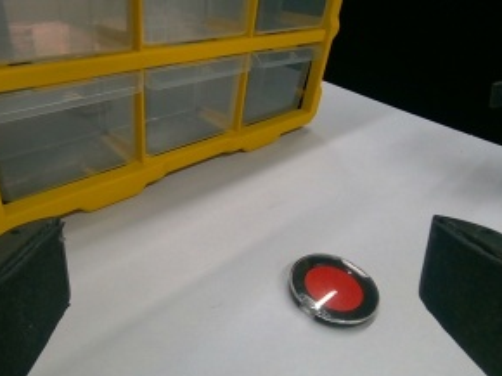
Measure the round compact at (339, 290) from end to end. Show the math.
Real size ≈ 6.0 cm
Edge pixels: (291, 290), (376, 290)
Size in pixels = 376 - 291 = 85 px
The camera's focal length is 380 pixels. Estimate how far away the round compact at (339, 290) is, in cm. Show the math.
Depth = focal length * real size / size in pixels = 380 * 6.0 / 85 = 26.8 cm
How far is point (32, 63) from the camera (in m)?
0.24
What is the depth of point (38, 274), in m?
0.08
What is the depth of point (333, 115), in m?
0.53
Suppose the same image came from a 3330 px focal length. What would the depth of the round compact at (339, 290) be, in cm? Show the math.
Depth = focal length * real size / size in pixels = 3330 * 6.0 / 85 = 235.1 cm
